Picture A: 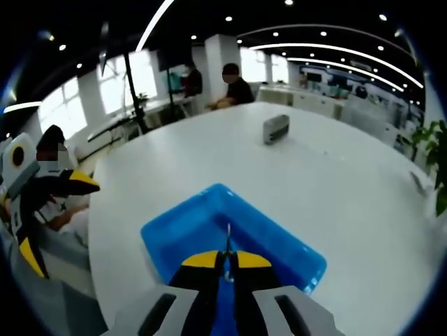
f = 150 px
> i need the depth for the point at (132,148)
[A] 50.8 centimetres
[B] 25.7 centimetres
[A]
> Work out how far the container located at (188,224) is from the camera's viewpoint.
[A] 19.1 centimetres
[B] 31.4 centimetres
[A]
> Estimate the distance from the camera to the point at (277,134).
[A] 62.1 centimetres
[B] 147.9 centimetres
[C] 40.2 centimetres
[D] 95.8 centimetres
[C]
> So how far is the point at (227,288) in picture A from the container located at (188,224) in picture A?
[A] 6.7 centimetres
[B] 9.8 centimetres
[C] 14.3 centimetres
[B]
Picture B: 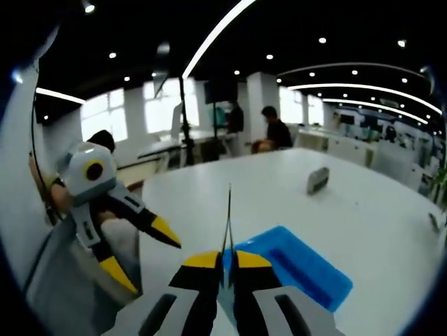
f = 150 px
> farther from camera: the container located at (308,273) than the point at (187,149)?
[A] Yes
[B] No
[B]
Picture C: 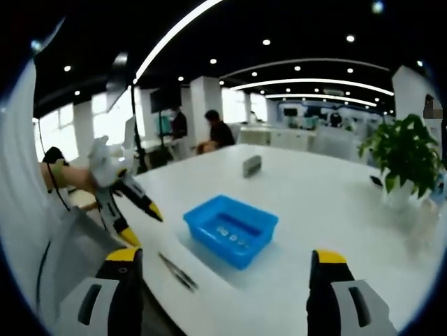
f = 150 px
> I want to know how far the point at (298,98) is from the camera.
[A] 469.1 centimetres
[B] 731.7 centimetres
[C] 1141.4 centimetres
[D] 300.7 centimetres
[A]
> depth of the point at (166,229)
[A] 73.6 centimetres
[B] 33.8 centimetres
[B]
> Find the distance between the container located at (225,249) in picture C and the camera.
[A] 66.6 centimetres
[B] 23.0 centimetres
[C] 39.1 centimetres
[B]
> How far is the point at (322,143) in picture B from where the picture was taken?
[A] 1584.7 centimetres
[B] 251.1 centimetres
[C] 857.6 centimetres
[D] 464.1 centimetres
[B]
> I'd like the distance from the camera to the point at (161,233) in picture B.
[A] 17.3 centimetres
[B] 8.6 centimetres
[A]
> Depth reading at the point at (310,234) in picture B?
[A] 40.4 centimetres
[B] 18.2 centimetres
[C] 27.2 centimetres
[C]
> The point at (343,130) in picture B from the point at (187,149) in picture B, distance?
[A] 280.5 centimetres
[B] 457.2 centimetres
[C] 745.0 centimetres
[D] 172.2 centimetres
[B]
